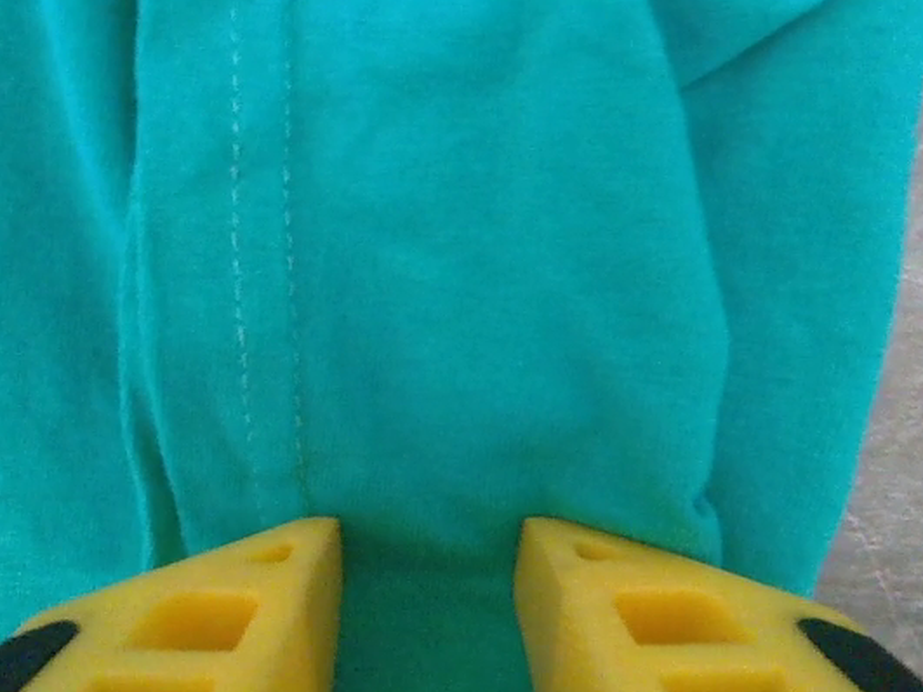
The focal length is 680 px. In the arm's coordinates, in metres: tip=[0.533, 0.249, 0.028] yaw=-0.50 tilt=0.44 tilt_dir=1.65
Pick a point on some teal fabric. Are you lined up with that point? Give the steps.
Teal fabric: at (437, 211)
Where the gripper would land: (433, 547)
Gap right in the picture ≈ 0.002 m
Gap up in the picture ≈ 0.046 m
Picture right, in the arm's axes = (cos(yaw), sin(yaw)) = (cos(-0.50), sin(-0.50)) = (0.878, -0.479)
Picture up, in the arm's axes = (-sin(yaw), cos(yaw)) = (0.479, 0.878)
Move = gap right × picture right + gap up × picture up = 0.002 × (0.878, -0.479) + 0.046 × (0.479, 0.878) = (0.024, 0.039) m
Target = tip + move = (0.533, 0.249) + (0.024, 0.039) = (0.557, 0.288) m
Length of the move = √(0.024² + 0.039²) = 0.046 m
Lined up (within 0.02 m)? 0.046 ≥ 0.02, so no
